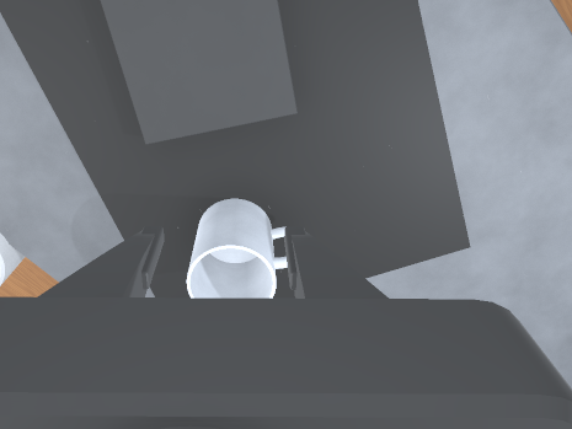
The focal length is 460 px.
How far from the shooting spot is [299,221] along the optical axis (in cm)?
48.8

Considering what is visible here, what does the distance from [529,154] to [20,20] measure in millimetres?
499

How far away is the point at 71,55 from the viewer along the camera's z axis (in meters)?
0.394

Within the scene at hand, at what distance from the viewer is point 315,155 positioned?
1.493 ft

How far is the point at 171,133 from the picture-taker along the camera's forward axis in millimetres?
413

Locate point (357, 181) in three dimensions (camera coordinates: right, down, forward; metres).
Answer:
(0.071, -0.035, 0.471)

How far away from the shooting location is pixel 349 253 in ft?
1.673

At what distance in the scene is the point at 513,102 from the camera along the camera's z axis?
447mm

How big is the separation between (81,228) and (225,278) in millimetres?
163

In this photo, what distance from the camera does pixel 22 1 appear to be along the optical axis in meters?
0.371

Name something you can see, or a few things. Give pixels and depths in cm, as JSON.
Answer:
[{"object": "mug", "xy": [234, 264], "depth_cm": 49.8}]

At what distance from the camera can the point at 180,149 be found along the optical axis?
1.451ft

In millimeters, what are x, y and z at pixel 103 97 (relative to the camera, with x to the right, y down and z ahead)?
(-172, -110, 414)
